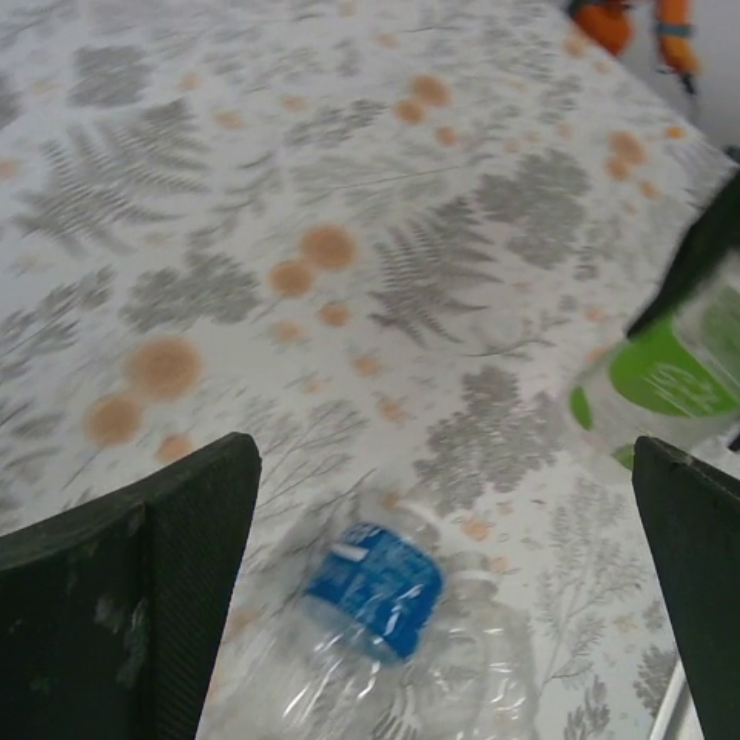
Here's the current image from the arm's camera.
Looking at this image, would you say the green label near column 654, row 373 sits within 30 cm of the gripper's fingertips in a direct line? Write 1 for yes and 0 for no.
1
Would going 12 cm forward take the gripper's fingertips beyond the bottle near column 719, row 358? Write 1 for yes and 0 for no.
1
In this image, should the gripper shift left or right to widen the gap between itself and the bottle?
left
